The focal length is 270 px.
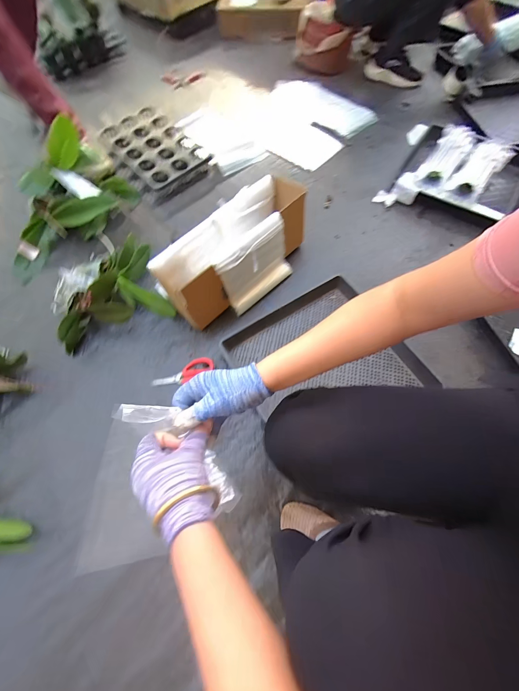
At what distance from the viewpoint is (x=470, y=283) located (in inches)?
11.73

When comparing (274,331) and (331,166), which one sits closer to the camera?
(274,331)

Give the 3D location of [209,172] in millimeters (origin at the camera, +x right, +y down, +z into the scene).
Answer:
(-195, -680, 1065)

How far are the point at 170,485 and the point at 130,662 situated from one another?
504mm

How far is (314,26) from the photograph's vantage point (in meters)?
1.202

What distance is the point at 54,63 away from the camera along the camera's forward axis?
1334mm

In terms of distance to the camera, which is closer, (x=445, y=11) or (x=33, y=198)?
(x=33, y=198)

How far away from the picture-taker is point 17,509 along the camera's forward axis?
61.1cm

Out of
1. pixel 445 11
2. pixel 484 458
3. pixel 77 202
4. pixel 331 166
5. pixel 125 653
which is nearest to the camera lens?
pixel 484 458

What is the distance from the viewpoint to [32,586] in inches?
21.48

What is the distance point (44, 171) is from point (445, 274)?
1155 mm

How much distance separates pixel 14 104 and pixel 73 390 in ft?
3.977

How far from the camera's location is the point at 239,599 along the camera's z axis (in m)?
0.225

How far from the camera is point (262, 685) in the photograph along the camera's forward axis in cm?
18.6

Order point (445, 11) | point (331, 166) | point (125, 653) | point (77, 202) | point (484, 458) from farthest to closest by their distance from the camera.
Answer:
point (445, 11), point (331, 166), point (77, 202), point (125, 653), point (484, 458)

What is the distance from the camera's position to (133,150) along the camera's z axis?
106.6cm

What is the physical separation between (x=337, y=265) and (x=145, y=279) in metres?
0.605

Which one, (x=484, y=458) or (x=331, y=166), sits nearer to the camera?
(x=484, y=458)

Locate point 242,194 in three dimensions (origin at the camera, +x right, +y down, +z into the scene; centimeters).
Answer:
(-4.8, -41.4, 74.7)

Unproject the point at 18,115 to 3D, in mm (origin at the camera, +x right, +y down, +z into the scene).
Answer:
(-976, -931, 1101)

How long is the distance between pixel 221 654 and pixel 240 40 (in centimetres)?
247.6

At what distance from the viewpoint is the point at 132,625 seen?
0.519 m

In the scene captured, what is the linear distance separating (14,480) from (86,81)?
198.4 cm
